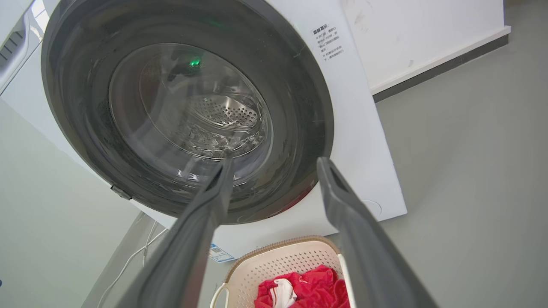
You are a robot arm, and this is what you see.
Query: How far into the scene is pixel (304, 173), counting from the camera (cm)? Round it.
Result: 40cm
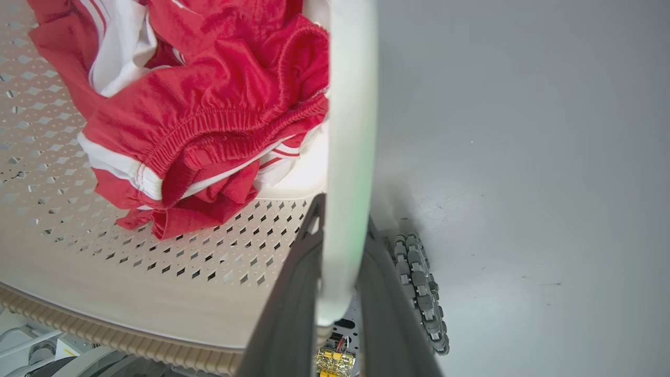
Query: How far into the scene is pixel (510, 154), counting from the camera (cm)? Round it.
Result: 43cm
